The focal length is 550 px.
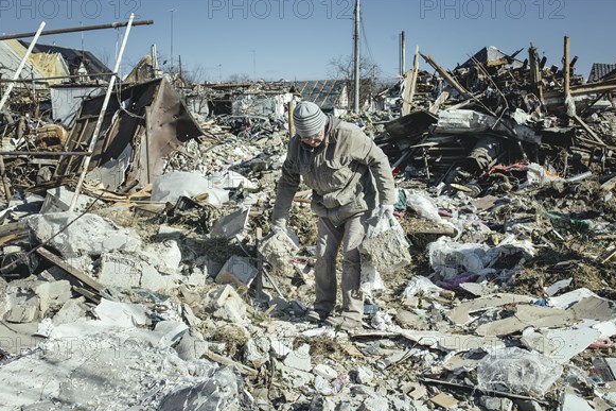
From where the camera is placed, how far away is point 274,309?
487 cm

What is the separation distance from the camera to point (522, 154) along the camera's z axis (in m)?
10.4

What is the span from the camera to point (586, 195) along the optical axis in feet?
27.3

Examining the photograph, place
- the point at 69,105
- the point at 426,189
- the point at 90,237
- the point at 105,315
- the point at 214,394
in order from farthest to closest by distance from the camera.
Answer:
the point at 69,105
the point at 426,189
the point at 90,237
the point at 105,315
the point at 214,394

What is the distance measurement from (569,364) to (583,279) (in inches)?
73.0

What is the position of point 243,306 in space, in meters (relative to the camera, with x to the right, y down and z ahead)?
(-0.55, 0.86, 4.70)

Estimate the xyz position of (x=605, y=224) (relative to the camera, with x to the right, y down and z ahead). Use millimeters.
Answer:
(3955, 253, 7238)

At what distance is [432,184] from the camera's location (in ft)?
35.3

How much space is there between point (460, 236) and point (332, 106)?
26.3 meters

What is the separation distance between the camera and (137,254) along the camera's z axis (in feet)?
17.0

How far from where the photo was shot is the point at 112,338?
3.64 metres

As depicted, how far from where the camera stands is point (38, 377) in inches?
126

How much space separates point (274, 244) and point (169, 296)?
100 cm

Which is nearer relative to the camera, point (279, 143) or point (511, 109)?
point (511, 109)

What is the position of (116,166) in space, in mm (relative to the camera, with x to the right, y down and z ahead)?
(-3040, -621, 8695)

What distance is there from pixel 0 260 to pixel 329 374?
3045mm

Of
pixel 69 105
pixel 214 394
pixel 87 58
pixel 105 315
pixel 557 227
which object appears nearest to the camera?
pixel 214 394

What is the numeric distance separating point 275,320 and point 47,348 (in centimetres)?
177

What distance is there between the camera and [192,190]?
25.6 ft

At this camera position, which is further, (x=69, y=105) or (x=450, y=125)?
(x=69, y=105)

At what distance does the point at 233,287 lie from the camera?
205 inches

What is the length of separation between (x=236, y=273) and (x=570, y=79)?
43.1 ft

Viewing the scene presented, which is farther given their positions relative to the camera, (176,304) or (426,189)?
(426,189)
